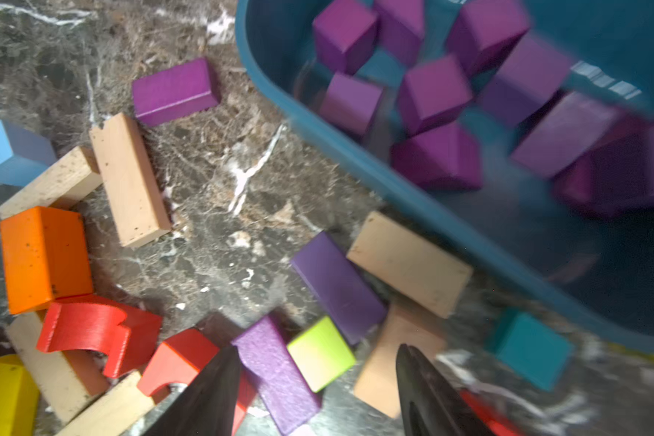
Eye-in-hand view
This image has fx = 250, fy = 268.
For the fingertips to be even with the lime cube, the arm must advance 3.7 cm.
